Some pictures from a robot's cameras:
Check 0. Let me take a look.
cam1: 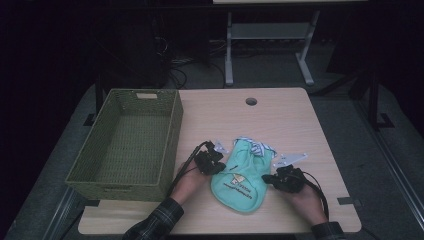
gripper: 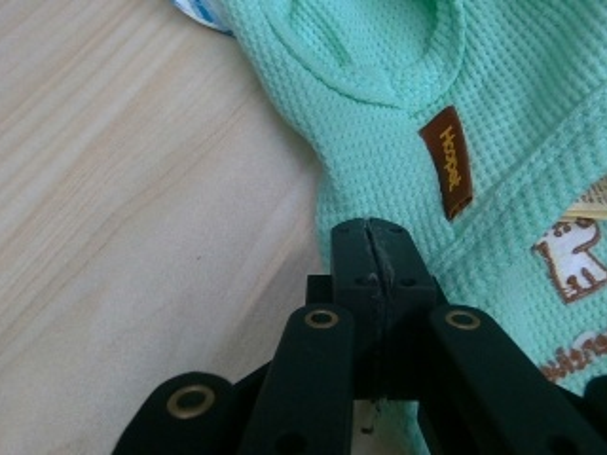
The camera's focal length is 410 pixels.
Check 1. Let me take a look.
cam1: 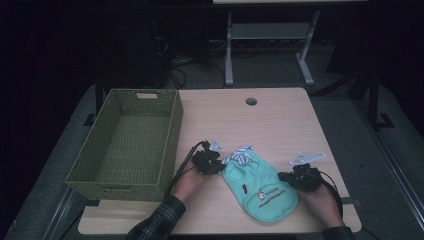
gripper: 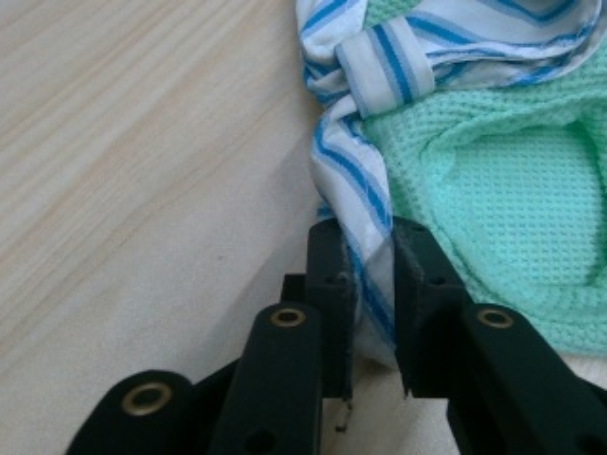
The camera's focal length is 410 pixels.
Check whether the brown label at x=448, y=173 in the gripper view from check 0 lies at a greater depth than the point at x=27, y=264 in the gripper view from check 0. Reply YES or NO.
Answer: NO
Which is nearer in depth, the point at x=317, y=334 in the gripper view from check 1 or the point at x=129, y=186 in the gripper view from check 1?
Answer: The point at x=317, y=334 in the gripper view from check 1
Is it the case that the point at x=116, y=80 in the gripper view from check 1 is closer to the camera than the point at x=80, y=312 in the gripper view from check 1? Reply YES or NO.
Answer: NO
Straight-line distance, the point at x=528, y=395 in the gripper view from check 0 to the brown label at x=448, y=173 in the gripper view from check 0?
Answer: About 0.058 m
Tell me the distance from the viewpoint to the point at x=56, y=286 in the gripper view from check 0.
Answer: About 0.115 m
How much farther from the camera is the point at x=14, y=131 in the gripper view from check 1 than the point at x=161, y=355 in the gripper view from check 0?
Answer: 0.023 m
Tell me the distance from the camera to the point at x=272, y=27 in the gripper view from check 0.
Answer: About 0.121 m
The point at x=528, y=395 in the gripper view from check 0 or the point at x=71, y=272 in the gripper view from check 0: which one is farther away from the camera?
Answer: The point at x=71, y=272 in the gripper view from check 0
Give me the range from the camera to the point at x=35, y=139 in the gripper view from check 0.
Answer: About 0.129 m
